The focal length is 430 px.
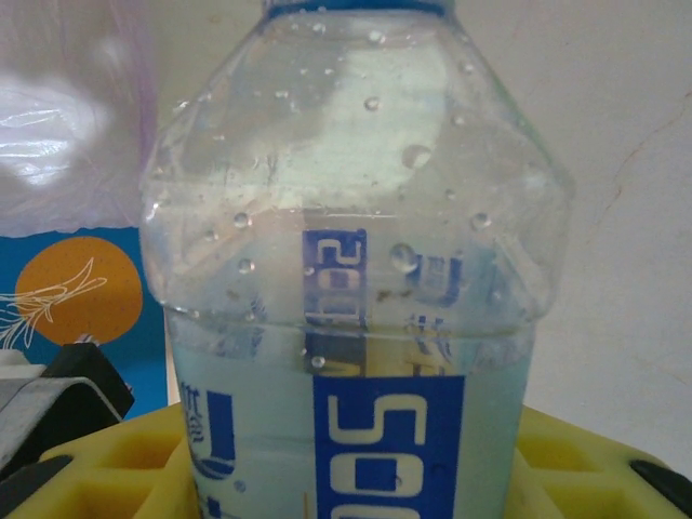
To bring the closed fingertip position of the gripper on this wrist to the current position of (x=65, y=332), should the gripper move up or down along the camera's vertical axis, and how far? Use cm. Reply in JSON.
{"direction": "down", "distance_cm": 6.9}

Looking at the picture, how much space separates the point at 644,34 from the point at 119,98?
0.866ft

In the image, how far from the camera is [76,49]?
18.4cm

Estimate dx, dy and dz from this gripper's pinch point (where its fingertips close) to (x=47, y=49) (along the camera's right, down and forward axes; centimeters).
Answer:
(-12.7, -12.3, 8.5)

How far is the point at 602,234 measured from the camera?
0.23 m

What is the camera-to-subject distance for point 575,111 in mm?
244

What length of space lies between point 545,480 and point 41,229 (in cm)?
29.9

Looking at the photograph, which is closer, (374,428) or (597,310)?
(374,428)

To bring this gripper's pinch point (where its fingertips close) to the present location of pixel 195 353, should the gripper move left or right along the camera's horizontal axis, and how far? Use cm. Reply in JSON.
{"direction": "left", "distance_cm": 2.1}

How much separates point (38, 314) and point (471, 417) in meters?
0.69

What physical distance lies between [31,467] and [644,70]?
0.922ft

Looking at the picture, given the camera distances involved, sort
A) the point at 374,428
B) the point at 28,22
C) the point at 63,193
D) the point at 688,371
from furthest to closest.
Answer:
the point at 63,193
the point at 688,371
the point at 28,22
the point at 374,428

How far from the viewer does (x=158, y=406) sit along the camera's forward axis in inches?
25.82

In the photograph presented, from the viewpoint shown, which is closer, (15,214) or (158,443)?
(158,443)

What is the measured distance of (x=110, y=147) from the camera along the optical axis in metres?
0.22

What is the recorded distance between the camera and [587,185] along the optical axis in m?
0.24

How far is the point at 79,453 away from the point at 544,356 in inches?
10.29

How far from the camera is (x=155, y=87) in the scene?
208 mm

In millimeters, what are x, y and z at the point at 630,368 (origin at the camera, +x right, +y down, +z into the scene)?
(152, 58, 223)

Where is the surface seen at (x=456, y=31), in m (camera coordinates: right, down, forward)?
(0.083, -0.166, 0.308)

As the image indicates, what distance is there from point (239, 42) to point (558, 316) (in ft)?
0.79

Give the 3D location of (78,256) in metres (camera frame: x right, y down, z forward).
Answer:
(-0.383, -0.004, 0.609)

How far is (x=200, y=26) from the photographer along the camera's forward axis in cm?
20.8

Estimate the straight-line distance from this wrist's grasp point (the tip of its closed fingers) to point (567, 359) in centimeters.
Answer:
20.7

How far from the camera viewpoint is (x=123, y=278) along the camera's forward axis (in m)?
0.64

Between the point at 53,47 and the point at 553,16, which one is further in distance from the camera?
the point at 553,16

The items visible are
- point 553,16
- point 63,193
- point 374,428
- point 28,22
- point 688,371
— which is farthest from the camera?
point 553,16
